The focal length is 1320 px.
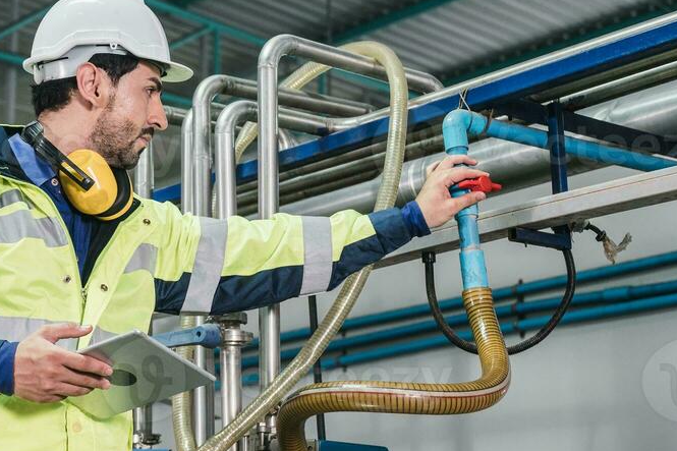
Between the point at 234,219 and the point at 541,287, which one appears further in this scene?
the point at 541,287

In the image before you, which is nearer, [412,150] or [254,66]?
[412,150]

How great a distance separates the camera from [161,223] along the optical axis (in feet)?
8.64

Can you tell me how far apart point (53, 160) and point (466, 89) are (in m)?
1.62

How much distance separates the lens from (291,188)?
15.9 ft

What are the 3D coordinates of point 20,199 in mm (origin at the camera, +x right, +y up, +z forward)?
(-586, 48, 2395)

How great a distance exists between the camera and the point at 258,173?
409cm

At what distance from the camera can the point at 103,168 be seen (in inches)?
96.2

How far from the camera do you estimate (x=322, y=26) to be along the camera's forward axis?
11803 mm

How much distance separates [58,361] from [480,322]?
1393mm

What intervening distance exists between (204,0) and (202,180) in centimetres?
724

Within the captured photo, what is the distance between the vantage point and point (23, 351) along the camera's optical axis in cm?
205

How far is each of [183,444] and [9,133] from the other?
1529mm

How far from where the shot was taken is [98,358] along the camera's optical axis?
208cm

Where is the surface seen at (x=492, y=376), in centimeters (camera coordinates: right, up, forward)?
(36, -35, 315)

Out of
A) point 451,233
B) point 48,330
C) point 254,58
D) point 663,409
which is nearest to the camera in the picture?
point 48,330

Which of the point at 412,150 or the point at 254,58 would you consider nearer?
the point at 412,150

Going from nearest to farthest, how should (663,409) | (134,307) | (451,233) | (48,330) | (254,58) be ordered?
(48,330) → (134,307) → (451,233) → (663,409) → (254,58)

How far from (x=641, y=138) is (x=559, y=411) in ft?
7.80

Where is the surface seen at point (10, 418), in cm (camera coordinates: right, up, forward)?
(-57, -33, 225)

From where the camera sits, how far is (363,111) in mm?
4764

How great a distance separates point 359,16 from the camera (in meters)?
11.6

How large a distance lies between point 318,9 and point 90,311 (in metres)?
9.32
